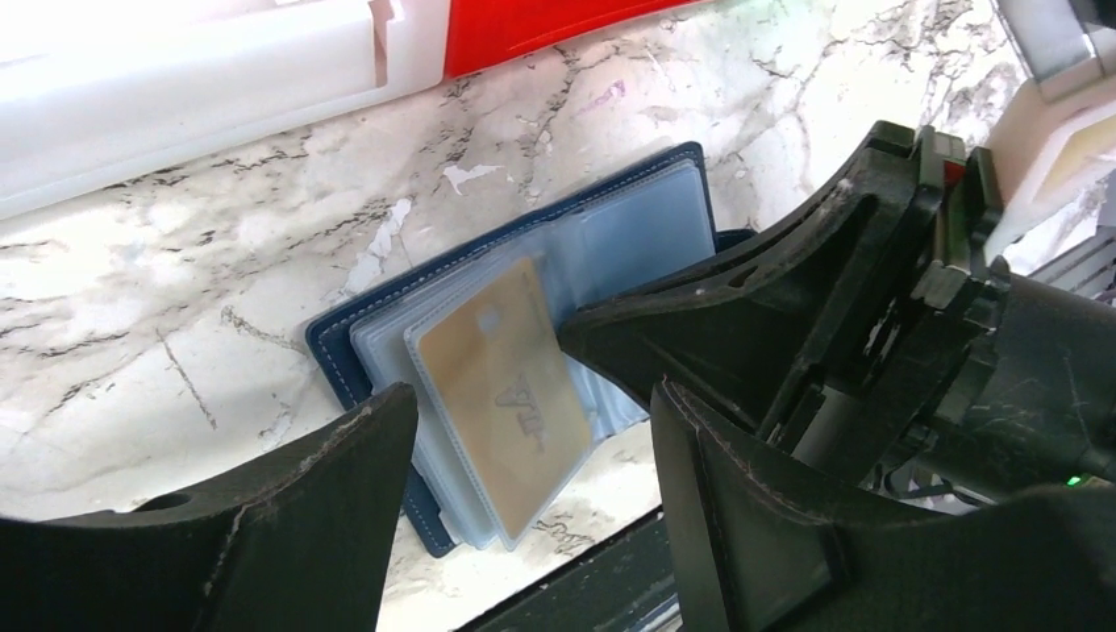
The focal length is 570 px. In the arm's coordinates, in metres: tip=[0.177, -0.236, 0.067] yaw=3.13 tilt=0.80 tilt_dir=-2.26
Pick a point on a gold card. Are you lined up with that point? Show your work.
Gold card: pixel (494, 361)
Where the gripper would land if lowered vertically: (474, 355)
Offset right in the picture ≈ 0.008 m
Offset up in the picture ≈ -0.005 m
Picture right, in the arm's axes = (cos(yaw), sin(yaw)) = (cos(3.13), sin(3.13)) = (-1.000, 0.012)
Picture up, in the arm's axes = (-sin(yaw), cos(yaw)) = (-0.012, -1.000)
Move = offset right × picture right + offset up × picture up = 0.008 × (-1.000, 0.012) + (-0.005) × (-0.012, -1.000) = (-0.008, 0.005) m
New position = tip + move = (0.177, -0.236) + (-0.008, 0.005) = (0.169, -0.231) m
Distance to move = √((-0.008)² + 0.005²) = 0.009 m
Lined up (within 0.02 m)? 0.009 < 0.02, so yes
